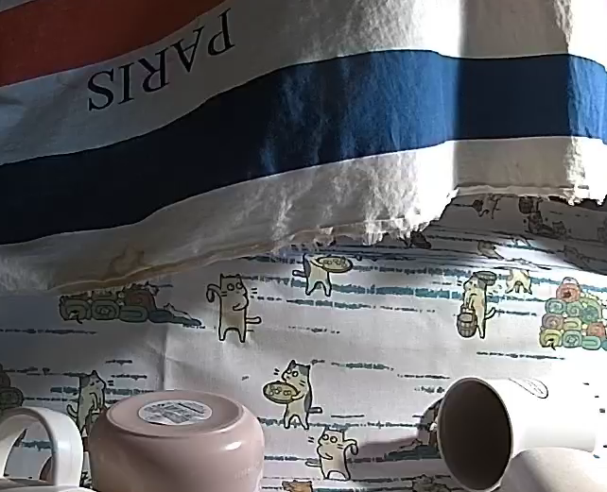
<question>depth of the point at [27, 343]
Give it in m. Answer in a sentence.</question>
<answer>From the lens, the point at [27, 343] is about 0.410 meters away.</answer>
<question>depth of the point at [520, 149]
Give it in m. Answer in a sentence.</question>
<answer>From the lens, the point at [520, 149] is about 0.422 meters away.</answer>
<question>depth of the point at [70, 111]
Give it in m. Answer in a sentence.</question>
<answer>From the lens, the point at [70, 111] is about 0.396 meters away.</answer>
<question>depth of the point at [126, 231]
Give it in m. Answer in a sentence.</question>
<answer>From the lens, the point at [126, 231] is about 0.363 meters away.</answer>
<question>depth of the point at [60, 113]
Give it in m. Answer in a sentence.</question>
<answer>From the lens, the point at [60, 113] is about 0.396 meters away.</answer>
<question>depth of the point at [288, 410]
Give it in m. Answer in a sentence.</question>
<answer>From the lens, the point at [288, 410] is about 0.431 meters away.</answer>
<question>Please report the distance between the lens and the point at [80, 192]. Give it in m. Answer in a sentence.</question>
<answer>Along the camera's viewing axis, the point at [80, 192] is 0.374 meters out.</answer>
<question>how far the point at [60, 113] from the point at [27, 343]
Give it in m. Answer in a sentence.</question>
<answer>A straight line from the point at [60, 113] to the point at [27, 343] would be 0.179 meters long.</answer>
